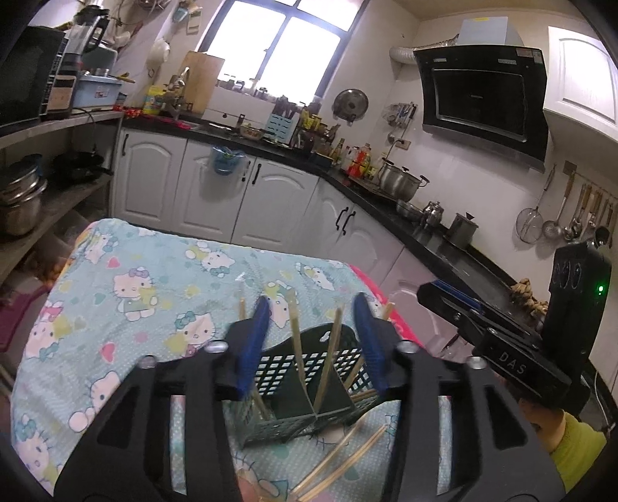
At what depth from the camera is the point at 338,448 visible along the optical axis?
230 mm

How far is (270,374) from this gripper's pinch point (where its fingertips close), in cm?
15.7

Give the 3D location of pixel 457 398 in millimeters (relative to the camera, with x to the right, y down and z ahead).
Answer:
(54, 55, 61)

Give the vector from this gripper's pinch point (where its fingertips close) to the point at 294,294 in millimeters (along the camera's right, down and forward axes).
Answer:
(-29, 66, 364)

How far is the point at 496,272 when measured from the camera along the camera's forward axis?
859 millimetres

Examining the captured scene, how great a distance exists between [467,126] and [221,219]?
153.1 centimetres

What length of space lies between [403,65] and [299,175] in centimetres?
155.9

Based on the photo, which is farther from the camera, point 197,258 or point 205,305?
point 197,258

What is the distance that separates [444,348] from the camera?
0.54 meters

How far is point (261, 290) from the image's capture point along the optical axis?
1.560 feet

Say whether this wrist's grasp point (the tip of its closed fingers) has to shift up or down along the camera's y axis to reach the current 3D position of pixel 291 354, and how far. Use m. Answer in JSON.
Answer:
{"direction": "down", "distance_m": 0.076}

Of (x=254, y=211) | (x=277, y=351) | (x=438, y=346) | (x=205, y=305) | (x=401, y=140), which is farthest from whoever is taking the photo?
(x=401, y=140)

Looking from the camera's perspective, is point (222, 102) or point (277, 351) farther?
point (222, 102)

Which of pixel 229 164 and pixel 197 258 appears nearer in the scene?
pixel 197 258

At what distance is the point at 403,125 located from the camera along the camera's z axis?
156.3 cm

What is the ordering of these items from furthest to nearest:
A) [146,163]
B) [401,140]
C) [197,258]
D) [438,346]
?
1. [401,140]
2. [146,163]
3. [438,346]
4. [197,258]

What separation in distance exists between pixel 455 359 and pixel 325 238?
0.89m

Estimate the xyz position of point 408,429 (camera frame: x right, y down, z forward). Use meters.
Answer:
(0.026, 0.048, 0.045)

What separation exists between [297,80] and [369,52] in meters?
0.71

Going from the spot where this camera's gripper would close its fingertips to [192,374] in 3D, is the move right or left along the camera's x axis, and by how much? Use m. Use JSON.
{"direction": "left", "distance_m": 0.038}

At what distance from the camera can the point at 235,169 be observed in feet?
4.02

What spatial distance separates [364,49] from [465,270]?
196.5cm

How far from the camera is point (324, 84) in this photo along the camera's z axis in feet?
5.38

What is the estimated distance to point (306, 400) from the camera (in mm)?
203

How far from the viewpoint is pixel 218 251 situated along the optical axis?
0.54 m

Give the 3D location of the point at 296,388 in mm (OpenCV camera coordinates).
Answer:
(-13, 150, 221)

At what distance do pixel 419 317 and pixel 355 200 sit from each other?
58.9 centimetres
